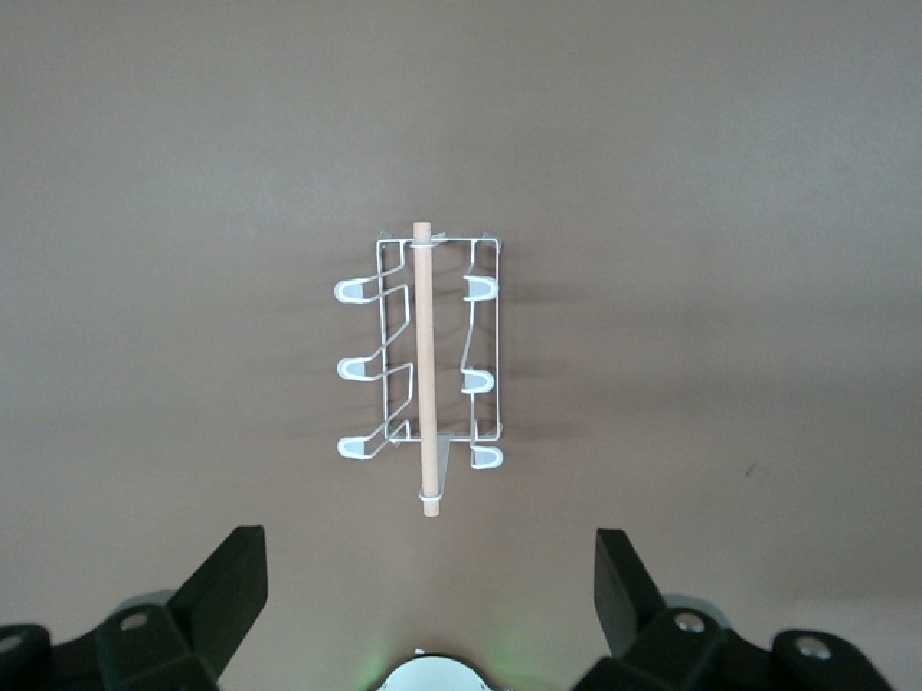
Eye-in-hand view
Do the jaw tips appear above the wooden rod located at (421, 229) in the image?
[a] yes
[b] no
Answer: b
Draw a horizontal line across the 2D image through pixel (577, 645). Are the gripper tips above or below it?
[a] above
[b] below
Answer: a
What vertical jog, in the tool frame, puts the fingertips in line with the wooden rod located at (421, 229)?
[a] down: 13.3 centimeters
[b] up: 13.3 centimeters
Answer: b
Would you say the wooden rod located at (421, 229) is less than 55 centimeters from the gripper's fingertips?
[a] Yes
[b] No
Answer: a
